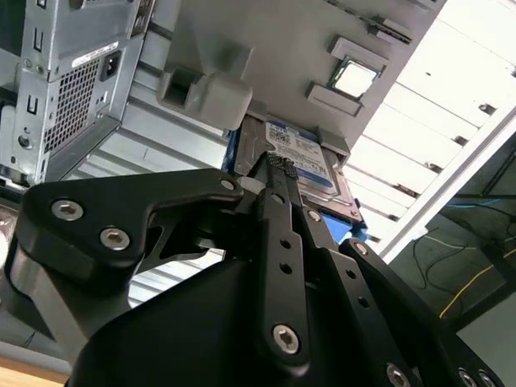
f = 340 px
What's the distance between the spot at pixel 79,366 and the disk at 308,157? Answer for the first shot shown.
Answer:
26.4 cm
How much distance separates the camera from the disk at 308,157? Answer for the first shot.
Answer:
29.8 cm
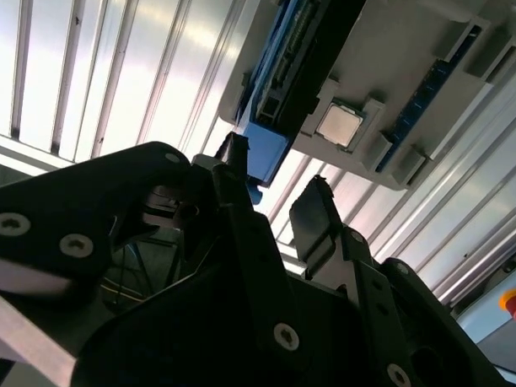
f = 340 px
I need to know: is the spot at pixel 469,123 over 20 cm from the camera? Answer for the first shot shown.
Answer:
yep
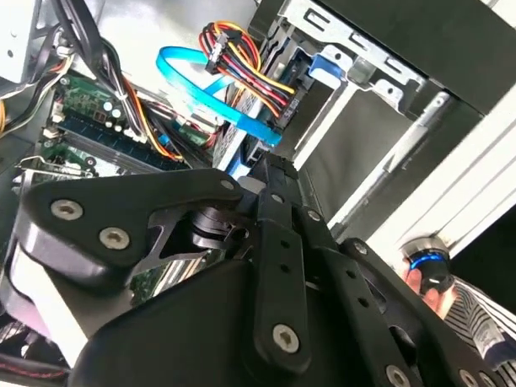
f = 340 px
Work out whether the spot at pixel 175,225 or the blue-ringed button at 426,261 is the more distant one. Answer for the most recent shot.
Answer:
the blue-ringed button at 426,261
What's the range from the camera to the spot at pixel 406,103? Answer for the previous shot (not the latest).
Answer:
30.4 cm
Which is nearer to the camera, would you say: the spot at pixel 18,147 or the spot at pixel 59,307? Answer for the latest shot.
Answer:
the spot at pixel 59,307
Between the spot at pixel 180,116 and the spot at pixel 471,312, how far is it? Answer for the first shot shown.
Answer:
193.7 cm
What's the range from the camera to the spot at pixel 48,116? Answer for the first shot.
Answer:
19.4 cm
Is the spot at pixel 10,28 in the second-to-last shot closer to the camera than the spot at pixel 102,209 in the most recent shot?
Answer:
nope
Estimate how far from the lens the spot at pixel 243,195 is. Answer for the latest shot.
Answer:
11.7 cm
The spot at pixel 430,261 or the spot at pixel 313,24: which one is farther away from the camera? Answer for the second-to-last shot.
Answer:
the spot at pixel 430,261
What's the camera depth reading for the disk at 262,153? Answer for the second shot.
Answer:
16.5 cm
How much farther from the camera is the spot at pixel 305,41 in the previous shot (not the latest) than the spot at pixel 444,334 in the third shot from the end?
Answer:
5.2 cm
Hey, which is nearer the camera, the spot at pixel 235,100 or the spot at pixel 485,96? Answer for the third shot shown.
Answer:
the spot at pixel 485,96
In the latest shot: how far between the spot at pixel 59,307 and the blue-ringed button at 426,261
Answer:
46.1 cm
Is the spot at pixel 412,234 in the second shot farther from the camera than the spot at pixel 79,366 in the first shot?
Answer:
yep
